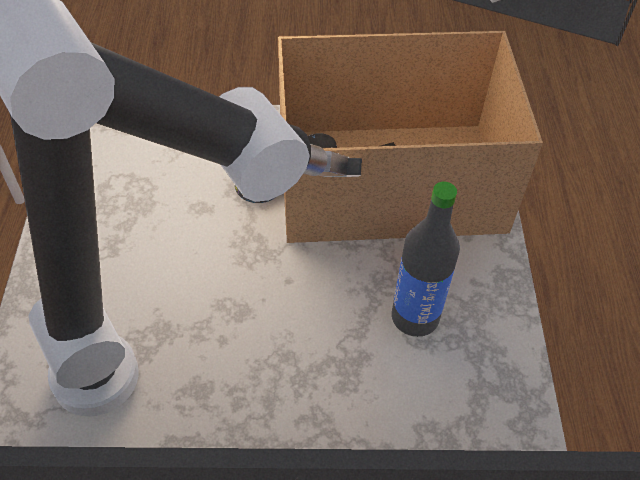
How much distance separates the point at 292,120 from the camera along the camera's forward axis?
139.9 cm

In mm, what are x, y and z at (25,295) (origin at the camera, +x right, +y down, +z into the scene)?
(-464, 88, 1199)

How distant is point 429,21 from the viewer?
9.139 ft

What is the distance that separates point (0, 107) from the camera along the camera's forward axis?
246.8 cm

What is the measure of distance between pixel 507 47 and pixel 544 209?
109.6cm

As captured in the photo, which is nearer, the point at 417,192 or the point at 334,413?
the point at 334,413

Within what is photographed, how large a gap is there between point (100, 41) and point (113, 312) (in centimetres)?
175.8

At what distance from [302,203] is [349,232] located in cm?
11.2

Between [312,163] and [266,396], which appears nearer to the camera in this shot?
[312,163]

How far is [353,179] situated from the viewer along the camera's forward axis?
3.788 feet

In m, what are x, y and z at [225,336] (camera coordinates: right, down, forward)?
(-0.145, 0.148, 1.163)

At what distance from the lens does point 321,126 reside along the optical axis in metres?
1.416

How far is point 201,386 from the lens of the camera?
111.2 centimetres

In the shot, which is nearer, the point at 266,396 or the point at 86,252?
the point at 86,252

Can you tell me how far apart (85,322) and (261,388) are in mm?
288

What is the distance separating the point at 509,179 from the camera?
1180mm

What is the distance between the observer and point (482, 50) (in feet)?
4.259
